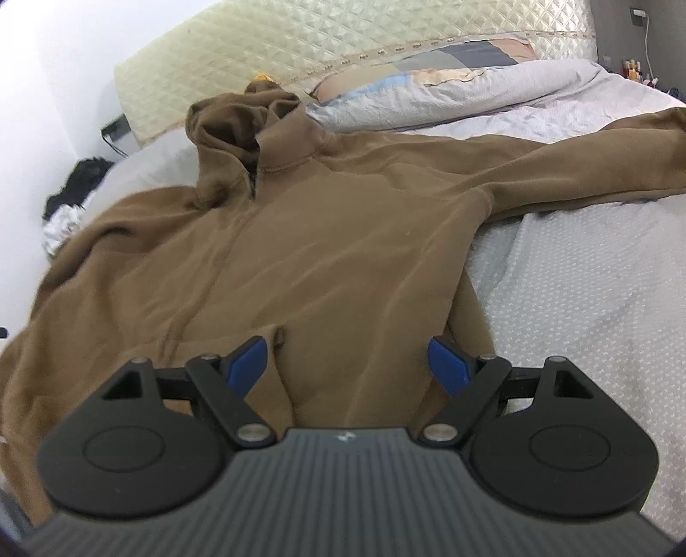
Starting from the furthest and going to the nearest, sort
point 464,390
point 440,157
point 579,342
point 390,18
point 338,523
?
point 390,18 > point 440,157 > point 579,342 > point 464,390 > point 338,523

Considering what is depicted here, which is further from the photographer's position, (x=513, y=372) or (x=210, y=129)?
(x=210, y=129)

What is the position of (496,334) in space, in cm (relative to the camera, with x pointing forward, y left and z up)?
(18.3, -9.2, -3.9)

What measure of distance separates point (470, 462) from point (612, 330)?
0.587 feet

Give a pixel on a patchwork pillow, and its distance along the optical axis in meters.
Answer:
[450,89], 0.518 meters

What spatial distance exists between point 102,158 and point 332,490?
4.879 feet

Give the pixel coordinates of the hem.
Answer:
(352, 377)

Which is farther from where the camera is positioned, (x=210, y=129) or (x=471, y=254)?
(x=210, y=129)

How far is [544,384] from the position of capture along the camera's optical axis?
7.1cm

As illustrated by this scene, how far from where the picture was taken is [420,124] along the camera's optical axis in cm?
54.1

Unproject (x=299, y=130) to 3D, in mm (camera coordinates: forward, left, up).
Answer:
(464, 78, 223)

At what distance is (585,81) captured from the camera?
50.3 centimetres

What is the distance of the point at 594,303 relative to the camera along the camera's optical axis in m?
0.171

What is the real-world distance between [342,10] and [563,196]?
0.836 meters

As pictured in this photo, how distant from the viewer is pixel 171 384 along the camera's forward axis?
7.9 cm

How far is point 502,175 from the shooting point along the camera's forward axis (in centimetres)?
29.0

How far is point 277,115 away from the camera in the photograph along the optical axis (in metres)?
0.478

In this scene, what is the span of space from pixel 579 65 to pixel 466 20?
15.05 inches

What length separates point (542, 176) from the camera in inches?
10.73
